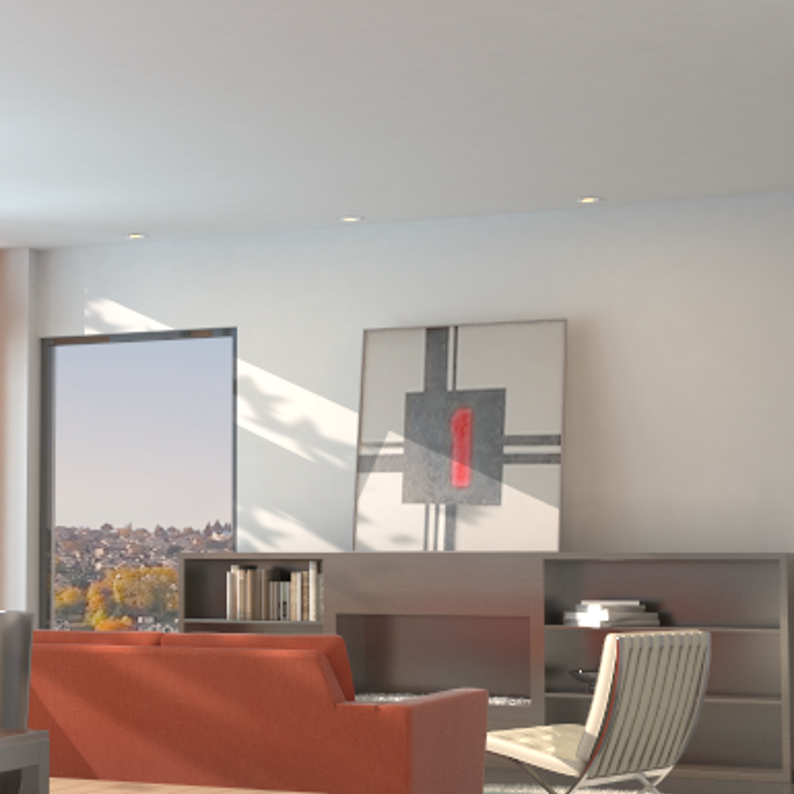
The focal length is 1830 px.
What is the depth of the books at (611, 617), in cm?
985.0
